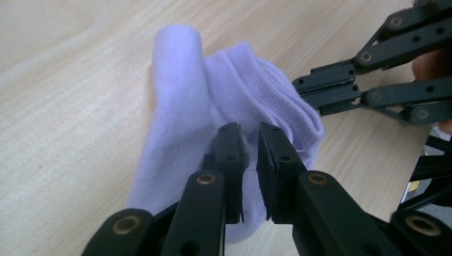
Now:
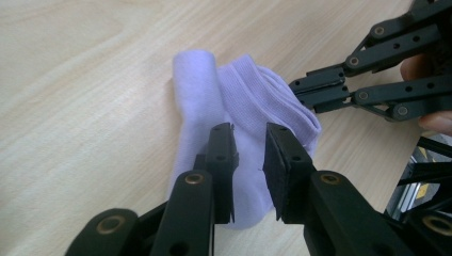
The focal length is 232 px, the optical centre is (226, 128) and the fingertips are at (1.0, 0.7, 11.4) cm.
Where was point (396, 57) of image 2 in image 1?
[415, 52]
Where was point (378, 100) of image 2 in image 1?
[395, 102]
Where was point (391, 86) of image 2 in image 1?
[410, 86]
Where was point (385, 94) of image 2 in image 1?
[402, 95]
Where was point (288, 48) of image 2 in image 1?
[287, 44]
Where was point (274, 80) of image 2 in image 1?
[275, 74]
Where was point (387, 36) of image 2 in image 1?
[405, 28]
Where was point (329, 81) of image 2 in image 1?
[338, 80]
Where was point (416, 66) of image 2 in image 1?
[431, 64]
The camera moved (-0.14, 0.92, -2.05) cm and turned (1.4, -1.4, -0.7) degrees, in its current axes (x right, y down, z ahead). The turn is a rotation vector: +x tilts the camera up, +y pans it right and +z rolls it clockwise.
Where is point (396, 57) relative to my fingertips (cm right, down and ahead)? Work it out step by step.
Match in image 1: (415, 52)
Lens distortion: small
Corrected for the turn = (415, 52) rotated by (-1.4, 1.4, 0.7) degrees = (424, 59)
Disparity in x = 424 - 396 = 28 px
Pixels from centre = 424 - 226 = 198 px
Depth = (focal length · move right - pixels from centre · move ahead) / disparity = (232 · (-0.14) - 198 · (-2.05)) / 28 = (-32.48 - (-405.9)) / 28 = 373.42 / 28 = 13.3 cm
Right of the camera = (x - centre x) · depth / focal length = (396 - 226) · 13.3 / 232 = 9.7 cm
Down from the camera = (y - centre y) · depth / focal length = (57 - 128) · 13.3 / 232 = -4.1 cm
Offset = (right, down, depth) - fingertips = (9.7, -4.1, 13.3) - (1.0, 0.7, 11.4) = (8.7, -4.8, 1.9) cm
Would the fingertips close on that exact spot? no
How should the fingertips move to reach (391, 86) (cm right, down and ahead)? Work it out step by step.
Match in image 1: (410, 86)
Lens distortion: small
Corrected for the turn = (410, 86) rotated by (-1.4, 1.4, 0.7) degrees = (419, 93)
Disparity in x = 419 - 391 = 28 px
Pixels from centre = 419 - 226 = 193 px
Depth = (focal length · move right - pixels from centre · move ahead) / disparity = (232 · (-0.14) - 193 · (-2.05)) / 28 = (-32.48 - (-395.65)) / 28 = 363.17 / 28 = 13.0 cm
Right of the camera ≈ 9.4 cm
Down from the camera ≈ -2.3 cm
Offset = (right, down, depth) - fingertips = (9.4, -2.3, 13.0) - (1.0, 0.7, 11.4) = (8.4, -3.0, 1.6) cm
Would the fingertips close on that exact spot? no
